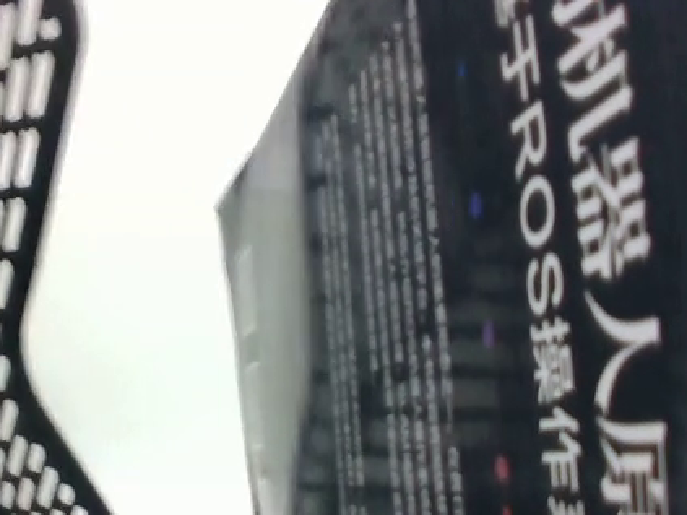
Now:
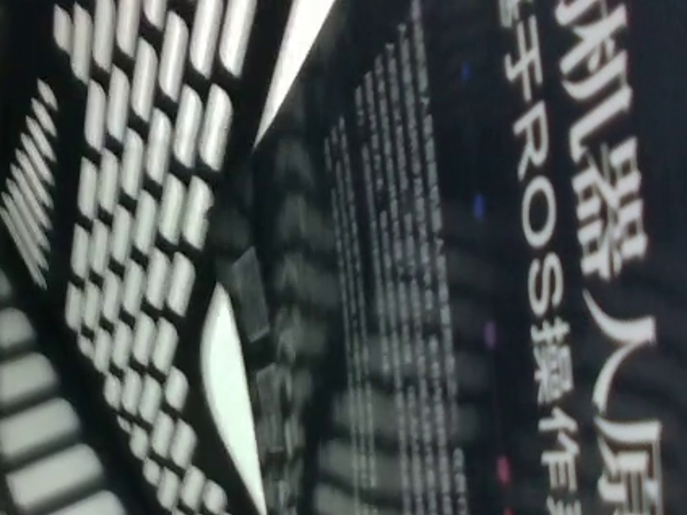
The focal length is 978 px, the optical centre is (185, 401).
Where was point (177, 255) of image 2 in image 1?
[0, 260]
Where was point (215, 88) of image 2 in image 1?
[24, 131]
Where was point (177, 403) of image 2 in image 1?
[2, 385]
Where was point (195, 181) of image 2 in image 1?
[12, 200]
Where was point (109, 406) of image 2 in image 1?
out of view
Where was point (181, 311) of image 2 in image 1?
[3, 304]
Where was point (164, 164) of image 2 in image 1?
out of view
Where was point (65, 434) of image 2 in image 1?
out of view
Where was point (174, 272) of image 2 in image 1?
out of view
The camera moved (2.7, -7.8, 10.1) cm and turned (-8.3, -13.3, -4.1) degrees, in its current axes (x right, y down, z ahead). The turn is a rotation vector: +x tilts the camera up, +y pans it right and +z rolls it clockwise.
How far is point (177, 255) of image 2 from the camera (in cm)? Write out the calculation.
Match in image 1: (0, 260)
Lens distortion: small
With the camera's turn undone = (0, 260) rotated by (8.3, 13.3, 4.1) degrees = (243, 109)
Disparity in y = 109 − 255 = -146 px
Pixels from centre = 109 − 401 = -292 px
Depth = (focal length × move down − pixels from centre × move ahead) / disparity = (978 × (-7.8) − (-292) × 10.1) / (-146) = (-7628.4 − (-2949.2)) / (-146) = -4679.2 / (-146) = 32.0 cm
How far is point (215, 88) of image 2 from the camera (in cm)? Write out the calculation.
Match in image 1: (24, 131)
Lens distortion: small
With the camera's turn undone = (24, 131) rotated by (8.3, 13.3, 4.1) degrees = (276, -29)
Disparity in y = -29 − 88 = -117 px
Pixels from centre = -29 − 401 = -430 px
Depth = (focal length × move down − pixels from centre × move ahead) / disparity = (978 × (-7.8) − (-430) × 10.1) / (-117) = (-7628.4 − (-4343)) / (-117) = -3285.4 / (-117) = 28.1 cm
